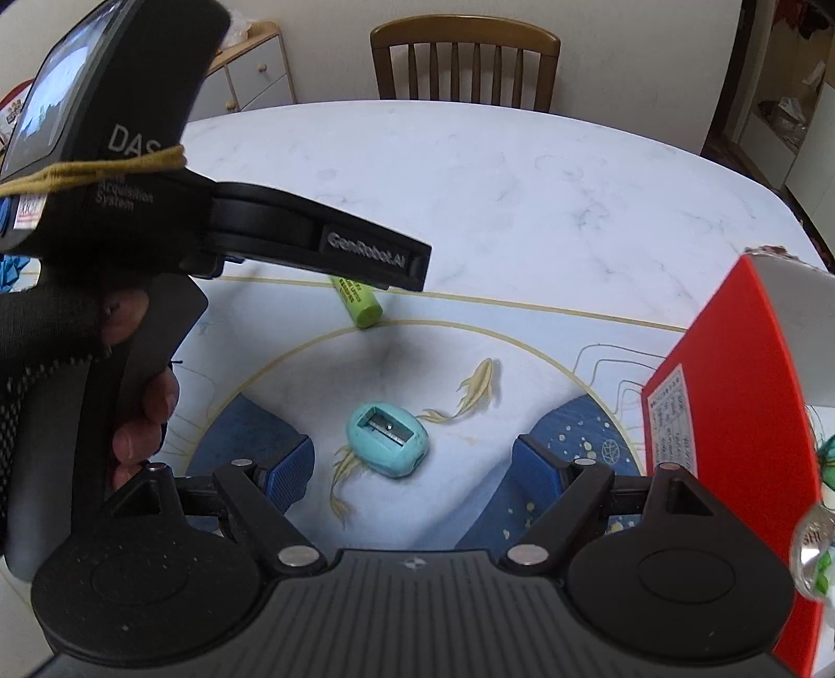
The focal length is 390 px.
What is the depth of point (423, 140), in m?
0.344
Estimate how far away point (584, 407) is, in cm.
19.1
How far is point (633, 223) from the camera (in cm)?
26.9
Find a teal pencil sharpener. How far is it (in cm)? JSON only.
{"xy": [384, 434], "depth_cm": 17.1}
